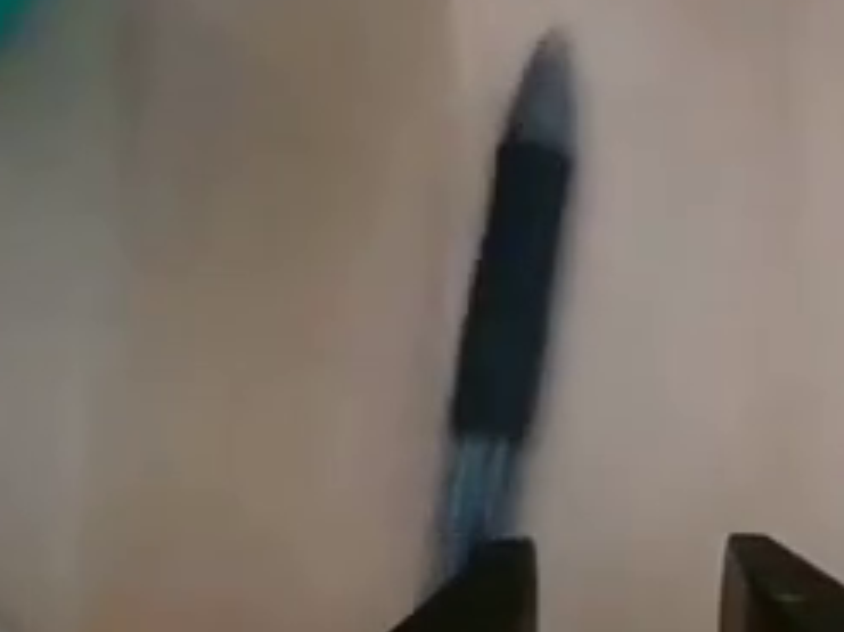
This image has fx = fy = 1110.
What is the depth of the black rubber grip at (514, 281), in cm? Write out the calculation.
True size ≈ 4.0 cm
Edge pixels: (489, 435), (537, 145)
Size in pixels = √((537 - 489)² + (435 - 145)²) = 294 px
Distance = focal length · true size / size in pixels = 1110 · 4.0 / 294 = 15.1 cm
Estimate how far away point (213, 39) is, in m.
0.161
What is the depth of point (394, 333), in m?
0.151
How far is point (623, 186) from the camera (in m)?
0.151
